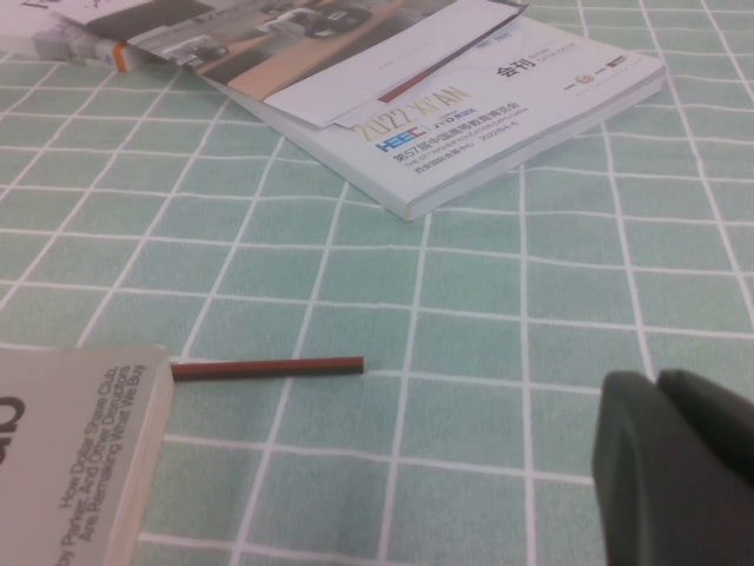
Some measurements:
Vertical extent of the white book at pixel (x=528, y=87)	18 mm.
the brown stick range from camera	288 mm.
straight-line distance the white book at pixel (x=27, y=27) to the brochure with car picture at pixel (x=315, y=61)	240 mm.
